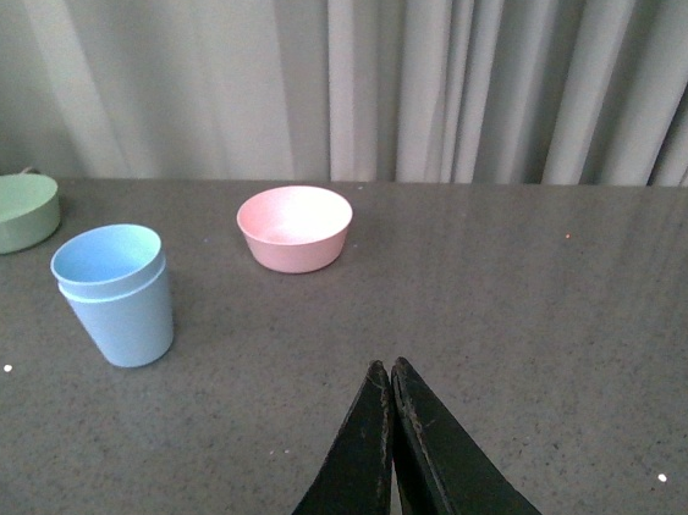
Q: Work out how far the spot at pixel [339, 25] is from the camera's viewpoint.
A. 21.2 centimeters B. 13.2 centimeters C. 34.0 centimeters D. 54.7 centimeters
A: D. 54.7 centimeters
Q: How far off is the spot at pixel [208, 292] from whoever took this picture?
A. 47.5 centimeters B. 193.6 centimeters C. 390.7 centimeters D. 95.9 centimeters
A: A. 47.5 centimeters
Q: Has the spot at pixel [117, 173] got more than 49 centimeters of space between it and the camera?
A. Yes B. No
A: A. Yes
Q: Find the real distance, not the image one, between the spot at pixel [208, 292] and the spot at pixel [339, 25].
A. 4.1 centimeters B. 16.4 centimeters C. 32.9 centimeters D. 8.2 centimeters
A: C. 32.9 centimeters
